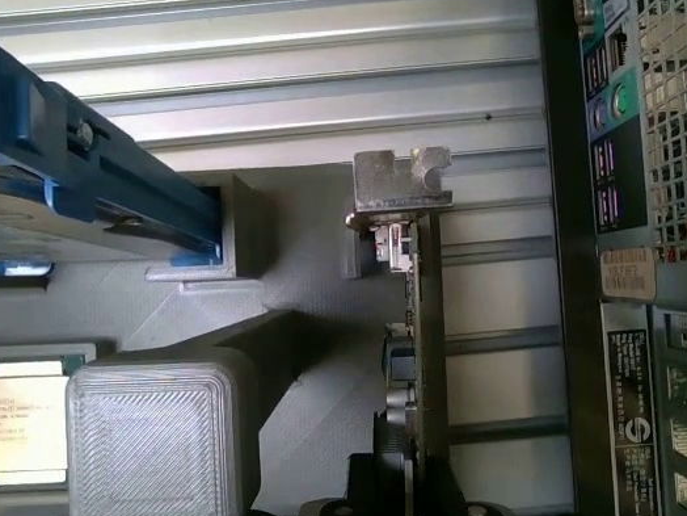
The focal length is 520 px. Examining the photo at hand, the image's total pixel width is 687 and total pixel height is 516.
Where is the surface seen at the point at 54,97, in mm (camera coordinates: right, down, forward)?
(-48, -27, 89)

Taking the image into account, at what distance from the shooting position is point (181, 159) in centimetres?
23.1

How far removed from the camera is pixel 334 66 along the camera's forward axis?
229mm

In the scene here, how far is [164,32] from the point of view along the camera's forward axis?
0.23m

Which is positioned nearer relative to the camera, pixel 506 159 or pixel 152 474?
pixel 152 474

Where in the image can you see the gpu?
[426, 351]

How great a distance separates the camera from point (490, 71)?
8.87 inches

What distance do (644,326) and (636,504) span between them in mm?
71

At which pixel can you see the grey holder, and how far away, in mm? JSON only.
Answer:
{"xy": [299, 285], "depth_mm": 220}

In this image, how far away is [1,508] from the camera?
0.705 feet

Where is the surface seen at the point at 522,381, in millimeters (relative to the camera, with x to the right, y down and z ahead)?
(77, 53, 218)

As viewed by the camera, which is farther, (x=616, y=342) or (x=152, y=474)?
(x=616, y=342)

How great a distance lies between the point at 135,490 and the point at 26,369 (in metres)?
0.16

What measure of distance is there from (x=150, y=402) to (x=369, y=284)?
14.6 cm

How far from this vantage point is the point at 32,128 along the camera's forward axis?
0.08 meters

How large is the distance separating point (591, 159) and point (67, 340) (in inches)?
8.97

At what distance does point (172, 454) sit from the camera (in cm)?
7.9

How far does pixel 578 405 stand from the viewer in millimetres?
200

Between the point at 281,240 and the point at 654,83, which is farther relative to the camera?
the point at 281,240
